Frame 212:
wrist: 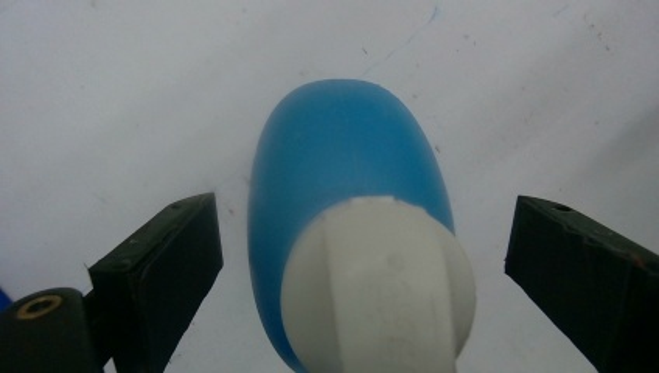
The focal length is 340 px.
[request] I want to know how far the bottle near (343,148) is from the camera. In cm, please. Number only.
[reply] 7.6
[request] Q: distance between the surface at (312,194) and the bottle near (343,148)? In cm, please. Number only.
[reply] 1.3
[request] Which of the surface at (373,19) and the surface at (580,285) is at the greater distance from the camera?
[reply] surface at (373,19)
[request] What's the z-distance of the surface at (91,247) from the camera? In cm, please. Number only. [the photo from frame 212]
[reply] 23.3
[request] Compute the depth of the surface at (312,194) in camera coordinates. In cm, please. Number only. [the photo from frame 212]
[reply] 7.0
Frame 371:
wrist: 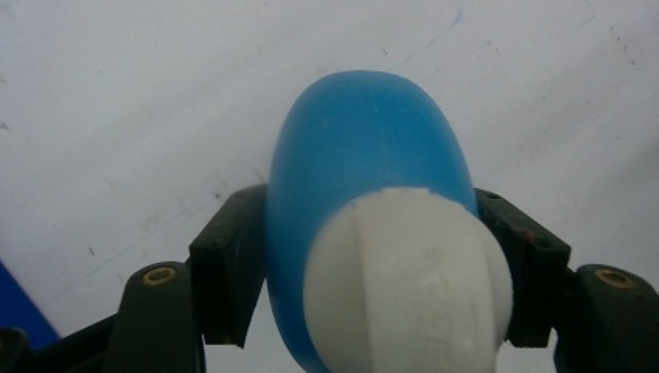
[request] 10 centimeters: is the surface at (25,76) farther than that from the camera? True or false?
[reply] True.
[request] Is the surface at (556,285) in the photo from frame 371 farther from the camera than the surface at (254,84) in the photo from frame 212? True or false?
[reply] False.
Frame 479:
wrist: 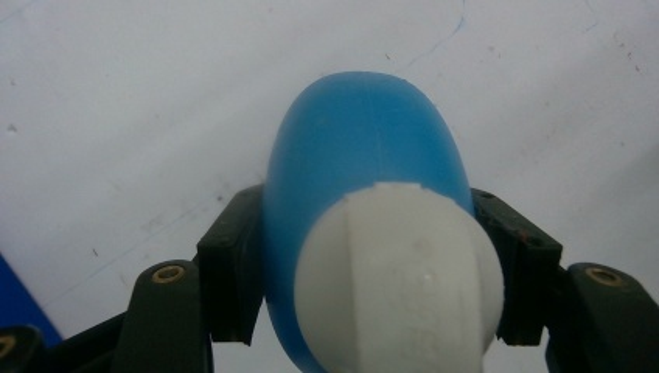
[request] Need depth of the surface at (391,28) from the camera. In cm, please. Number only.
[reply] 24.1
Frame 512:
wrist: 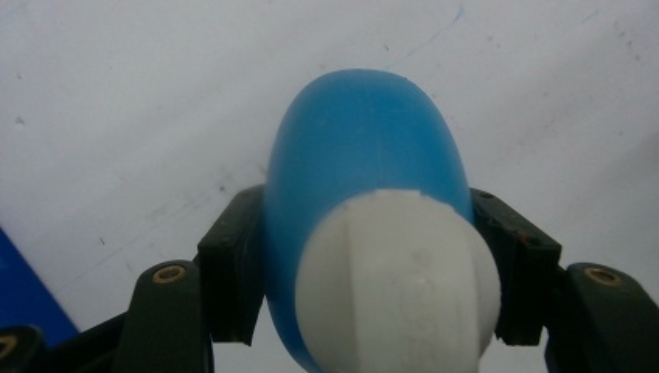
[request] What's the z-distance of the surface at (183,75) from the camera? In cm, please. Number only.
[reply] 23.8
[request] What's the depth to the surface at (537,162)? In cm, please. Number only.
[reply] 24.9
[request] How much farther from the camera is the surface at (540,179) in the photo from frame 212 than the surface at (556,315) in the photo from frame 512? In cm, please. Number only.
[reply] 18.6
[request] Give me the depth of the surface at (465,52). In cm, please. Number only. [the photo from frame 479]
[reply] 24.4
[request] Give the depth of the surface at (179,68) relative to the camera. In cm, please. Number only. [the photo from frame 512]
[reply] 23.8
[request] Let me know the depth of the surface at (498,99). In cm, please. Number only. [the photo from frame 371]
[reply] 24.5
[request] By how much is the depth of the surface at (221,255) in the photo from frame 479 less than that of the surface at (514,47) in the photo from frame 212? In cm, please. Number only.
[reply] 18.2
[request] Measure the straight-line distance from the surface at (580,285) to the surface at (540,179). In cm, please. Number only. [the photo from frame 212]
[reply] 21.1
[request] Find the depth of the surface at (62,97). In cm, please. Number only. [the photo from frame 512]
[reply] 23.6
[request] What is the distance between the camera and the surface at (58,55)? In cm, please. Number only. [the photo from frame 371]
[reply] 22.8
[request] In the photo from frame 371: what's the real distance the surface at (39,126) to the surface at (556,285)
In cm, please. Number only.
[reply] 29.9
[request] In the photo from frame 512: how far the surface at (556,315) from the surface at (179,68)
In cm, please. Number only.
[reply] 25.4
